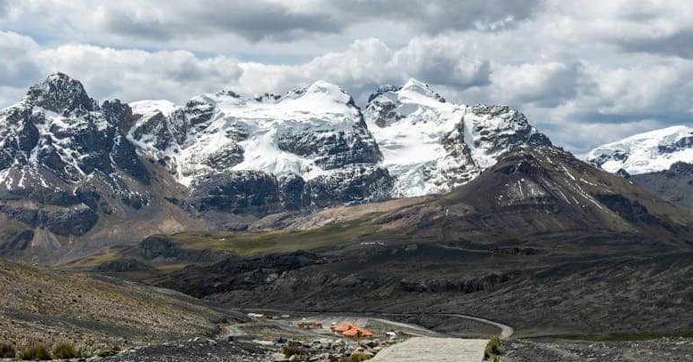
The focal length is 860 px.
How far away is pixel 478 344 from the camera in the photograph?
56389 mm

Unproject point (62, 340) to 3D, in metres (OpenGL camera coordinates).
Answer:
(-18.11, -10.20, -56.32)

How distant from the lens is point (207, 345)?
54.0m

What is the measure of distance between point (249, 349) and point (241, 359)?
9.21m

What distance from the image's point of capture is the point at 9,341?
50.7 meters

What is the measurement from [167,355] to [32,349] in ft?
21.6

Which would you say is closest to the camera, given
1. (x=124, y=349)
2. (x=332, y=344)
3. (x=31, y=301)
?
(x=124, y=349)

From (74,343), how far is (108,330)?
13.9m

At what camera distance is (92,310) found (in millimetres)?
80072

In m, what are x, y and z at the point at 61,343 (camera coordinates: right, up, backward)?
(-16.42, -9.42, -50.91)

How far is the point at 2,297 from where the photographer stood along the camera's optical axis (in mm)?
74002

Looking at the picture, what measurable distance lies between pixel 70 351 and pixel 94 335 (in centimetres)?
1994

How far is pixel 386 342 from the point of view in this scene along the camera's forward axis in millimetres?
64497

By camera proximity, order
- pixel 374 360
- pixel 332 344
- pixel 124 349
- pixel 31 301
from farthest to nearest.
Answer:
pixel 31 301
pixel 332 344
pixel 124 349
pixel 374 360

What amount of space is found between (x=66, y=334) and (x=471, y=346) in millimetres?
27578

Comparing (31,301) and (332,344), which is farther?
(31,301)

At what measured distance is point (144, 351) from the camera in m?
45.8

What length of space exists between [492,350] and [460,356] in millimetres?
5827

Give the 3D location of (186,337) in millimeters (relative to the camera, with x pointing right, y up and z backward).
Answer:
(-14651, -14407, -80382)

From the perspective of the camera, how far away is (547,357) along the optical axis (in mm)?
46540

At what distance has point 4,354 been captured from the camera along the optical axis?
145ft

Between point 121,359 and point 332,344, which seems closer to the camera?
point 121,359
